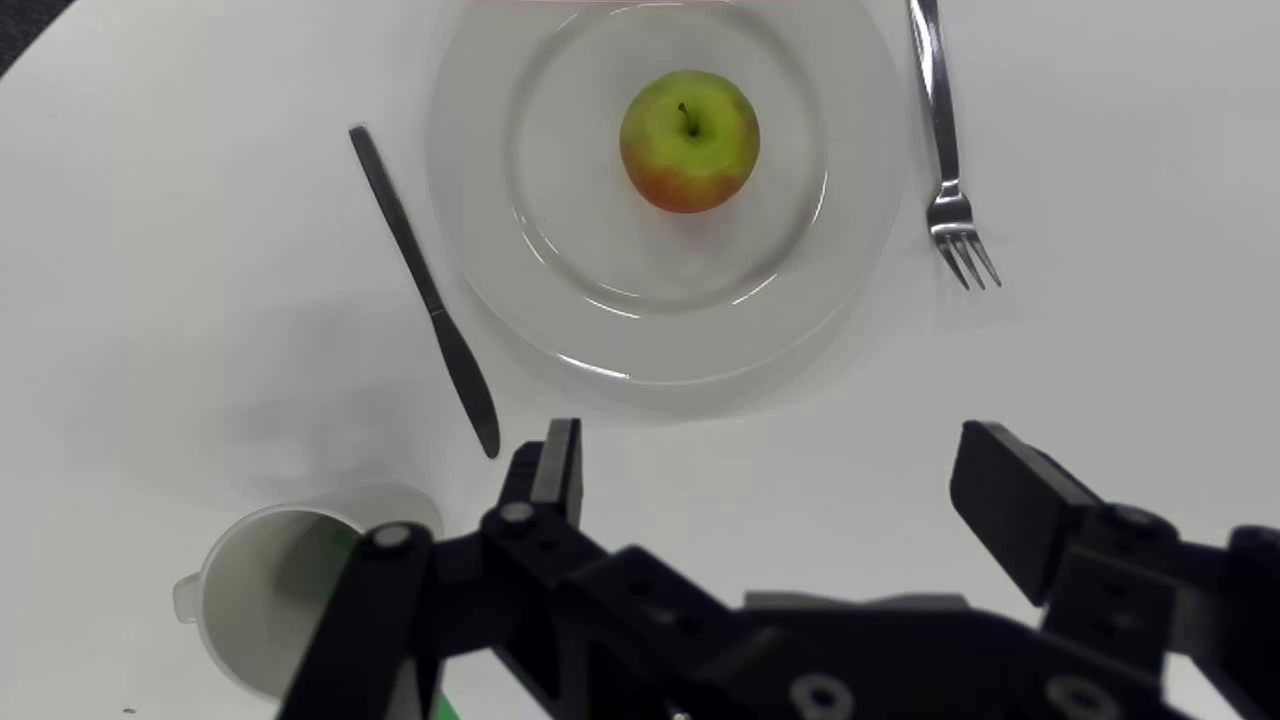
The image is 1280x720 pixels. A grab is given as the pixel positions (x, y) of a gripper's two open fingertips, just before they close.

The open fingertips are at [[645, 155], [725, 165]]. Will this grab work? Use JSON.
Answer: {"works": false, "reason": "too_narrow"}

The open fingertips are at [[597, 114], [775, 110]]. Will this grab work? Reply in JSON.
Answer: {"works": true}

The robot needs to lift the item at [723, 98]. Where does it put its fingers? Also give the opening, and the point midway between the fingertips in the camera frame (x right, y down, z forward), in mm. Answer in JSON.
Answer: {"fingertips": [[601, 127], [772, 170]], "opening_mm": 88, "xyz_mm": [29, -105, 343]}

